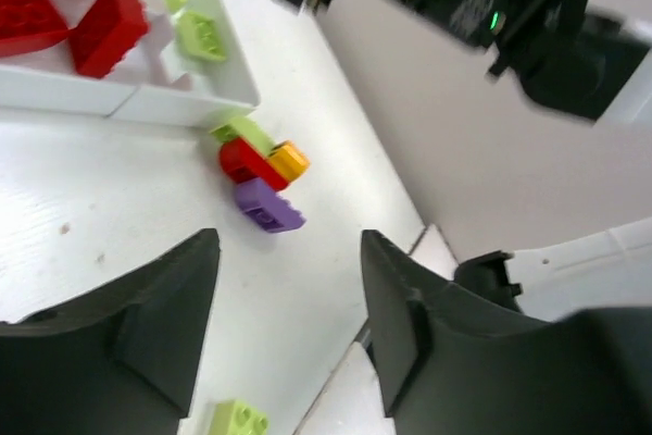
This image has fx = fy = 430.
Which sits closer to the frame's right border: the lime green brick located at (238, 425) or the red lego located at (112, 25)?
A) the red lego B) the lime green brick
B
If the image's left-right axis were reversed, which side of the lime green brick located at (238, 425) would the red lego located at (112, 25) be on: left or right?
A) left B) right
B
